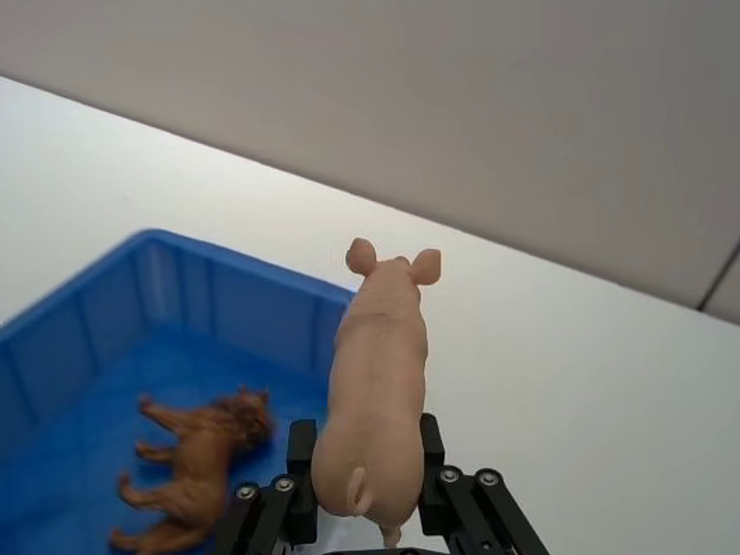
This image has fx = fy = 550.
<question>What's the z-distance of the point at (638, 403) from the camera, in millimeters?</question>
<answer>386 mm.</answer>
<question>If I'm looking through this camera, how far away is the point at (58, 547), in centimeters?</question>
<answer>24.8 cm.</answer>
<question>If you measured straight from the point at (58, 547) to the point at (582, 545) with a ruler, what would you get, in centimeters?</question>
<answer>26.4 cm.</answer>
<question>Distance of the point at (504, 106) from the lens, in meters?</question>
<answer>0.481 m.</answer>
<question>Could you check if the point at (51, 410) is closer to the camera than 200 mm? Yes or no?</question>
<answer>No.</answer>
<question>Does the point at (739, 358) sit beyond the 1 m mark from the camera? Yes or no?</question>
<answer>No.</answer>
